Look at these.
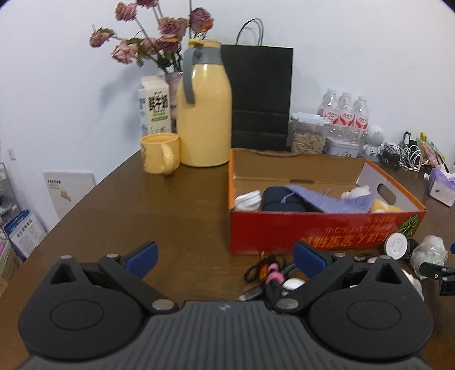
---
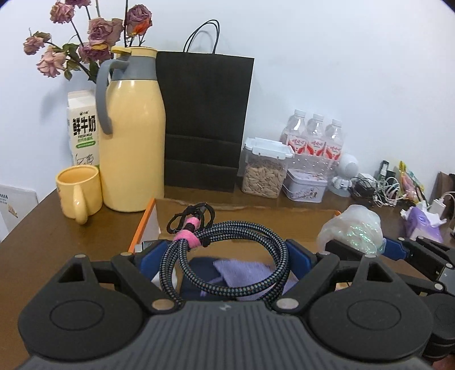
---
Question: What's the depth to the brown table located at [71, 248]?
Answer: Roughly 268 mm from the viewpoint.

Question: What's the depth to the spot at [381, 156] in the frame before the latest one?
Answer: Roughly 650 mm.

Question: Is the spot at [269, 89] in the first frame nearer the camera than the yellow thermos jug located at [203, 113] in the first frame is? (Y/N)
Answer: N

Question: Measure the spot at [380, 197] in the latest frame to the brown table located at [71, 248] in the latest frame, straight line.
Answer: I'd say 863 mm.

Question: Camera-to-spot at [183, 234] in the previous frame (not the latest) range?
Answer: Roughly 298 mm from the viewpoint.

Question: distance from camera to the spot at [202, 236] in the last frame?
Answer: About 151 mm from the camera.

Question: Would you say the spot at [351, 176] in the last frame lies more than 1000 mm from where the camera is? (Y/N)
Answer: N

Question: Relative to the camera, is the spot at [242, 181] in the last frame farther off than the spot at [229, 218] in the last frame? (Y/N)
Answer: Y

